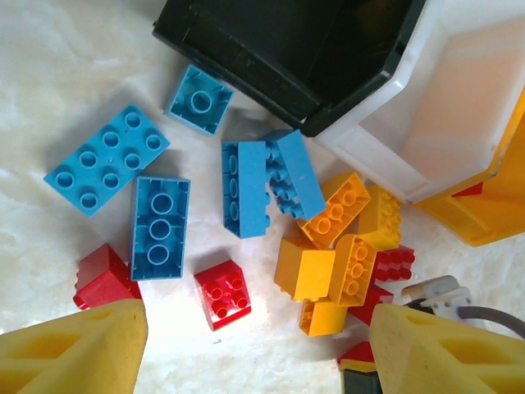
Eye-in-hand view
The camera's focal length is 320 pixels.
### How wide do my fingers need to spread to hold the yellow brick at 303,271? Roughly is fine.
44 mm

### longest dimension the long blue brick at 162,197
Roughly is fine.
63 mm

### Can you tell me whether the yellow brick at 303,271 or the long blue brick at 162,197 is closer to the camera?
the long blue brick

